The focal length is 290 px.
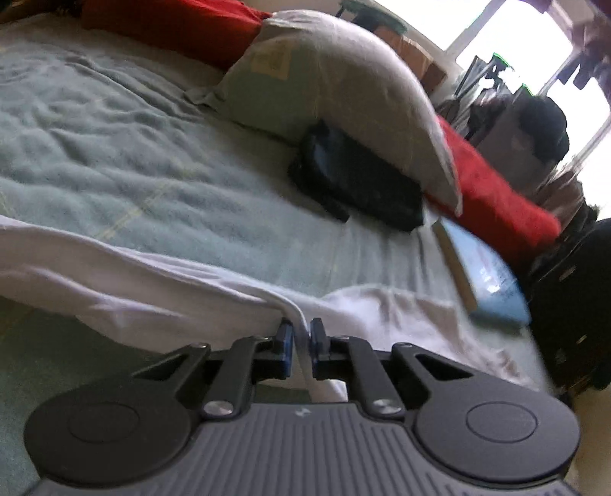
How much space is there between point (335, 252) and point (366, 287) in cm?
4.8

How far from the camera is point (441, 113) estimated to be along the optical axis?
58.64 inches

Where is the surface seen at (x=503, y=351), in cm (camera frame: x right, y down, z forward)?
(29.8, 14.0, 32.9)

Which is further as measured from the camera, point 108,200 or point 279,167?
point 279,167

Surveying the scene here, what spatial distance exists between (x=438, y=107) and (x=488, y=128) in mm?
374

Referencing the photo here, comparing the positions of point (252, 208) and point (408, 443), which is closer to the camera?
point (408, 443)

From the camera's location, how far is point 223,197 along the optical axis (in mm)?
241

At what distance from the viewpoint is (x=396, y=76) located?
15.77 inches

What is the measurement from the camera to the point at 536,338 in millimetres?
487

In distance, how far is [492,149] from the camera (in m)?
1.33

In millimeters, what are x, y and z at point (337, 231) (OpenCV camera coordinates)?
(37, -28, 301)

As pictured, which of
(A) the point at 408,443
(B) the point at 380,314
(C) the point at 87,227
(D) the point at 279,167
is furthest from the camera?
(D) the point at 279,167

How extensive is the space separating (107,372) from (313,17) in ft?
2.31

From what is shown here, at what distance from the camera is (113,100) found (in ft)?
0.77

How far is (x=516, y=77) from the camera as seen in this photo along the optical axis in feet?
3.46

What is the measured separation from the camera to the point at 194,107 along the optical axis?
0.31m

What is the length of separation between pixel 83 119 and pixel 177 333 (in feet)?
0.81
